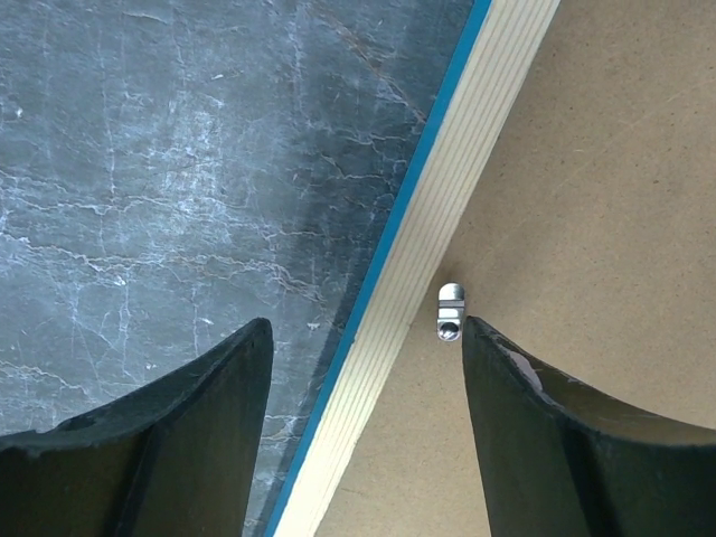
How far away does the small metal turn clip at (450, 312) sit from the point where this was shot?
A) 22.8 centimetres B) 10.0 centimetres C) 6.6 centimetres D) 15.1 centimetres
D) 15.1 centimetres
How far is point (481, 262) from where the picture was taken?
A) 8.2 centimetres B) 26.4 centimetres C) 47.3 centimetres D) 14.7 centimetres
D) 14.7 centimetres
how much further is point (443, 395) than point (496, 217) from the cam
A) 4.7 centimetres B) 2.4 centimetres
B) 2.4 centimetres
